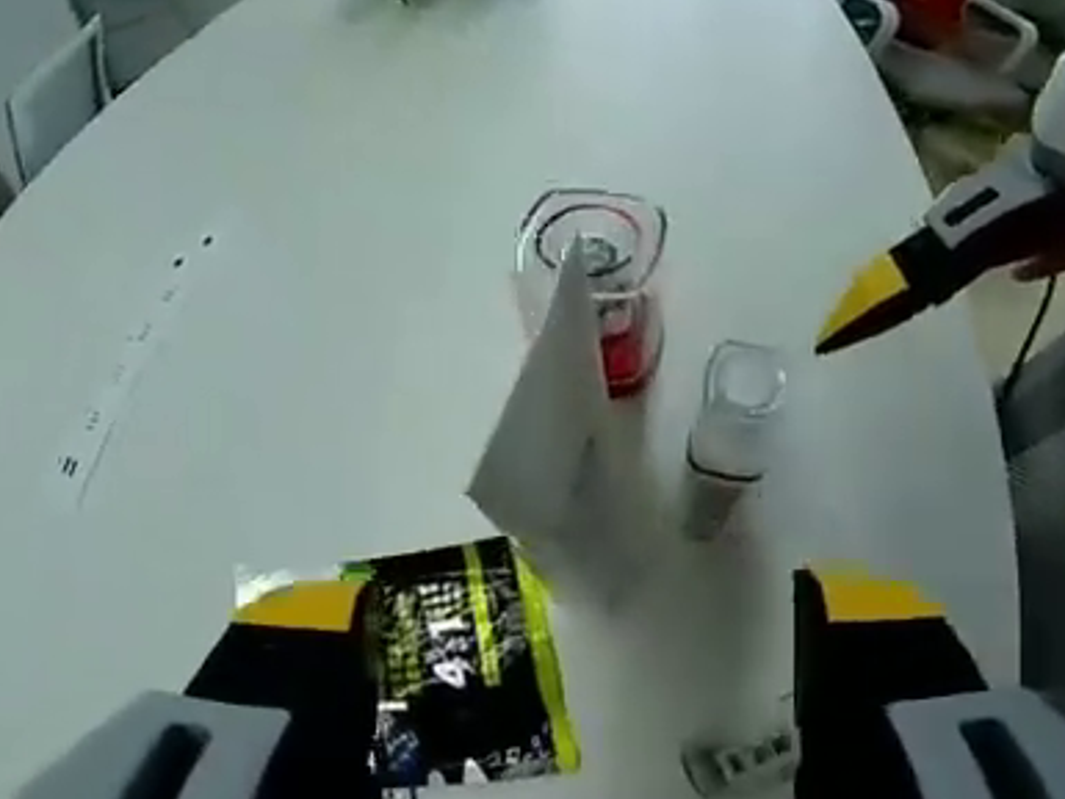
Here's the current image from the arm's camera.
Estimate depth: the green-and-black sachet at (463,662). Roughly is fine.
approx. 0.23 m
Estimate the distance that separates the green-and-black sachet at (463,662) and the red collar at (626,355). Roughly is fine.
approx. 0.17 m
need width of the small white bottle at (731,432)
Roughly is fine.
approx. 0.02 m
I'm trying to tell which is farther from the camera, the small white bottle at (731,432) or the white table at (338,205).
the white table
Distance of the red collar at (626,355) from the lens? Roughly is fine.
approx. 0.17 m
